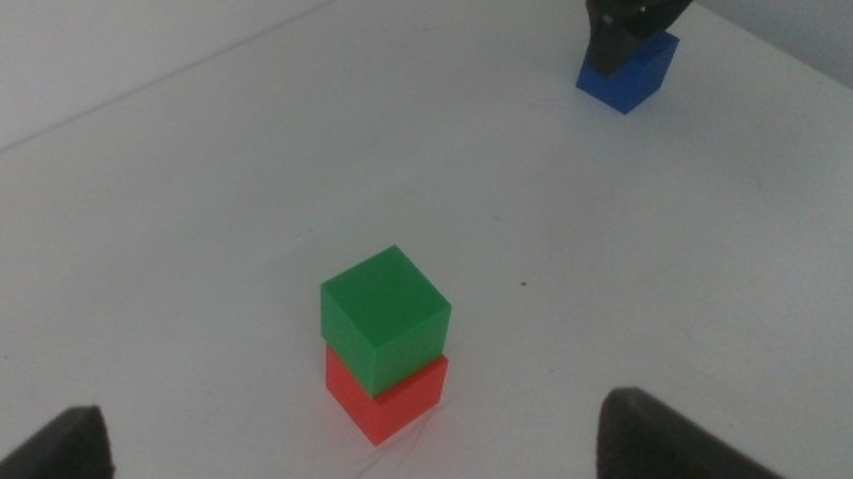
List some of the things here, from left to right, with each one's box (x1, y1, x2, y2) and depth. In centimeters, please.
- green cube: [321, 247, 451, 398]; 40.2 cm
- red cube: [326, 345, 448, 446]; 44.8 cm

